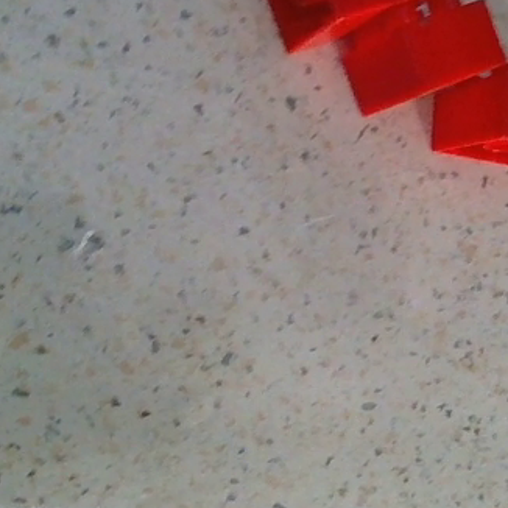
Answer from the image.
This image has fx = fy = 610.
wrist image vertical delta from the tool axis to the red bricks (cm): up: 3
left or right from the fingertips to the red bricks: right
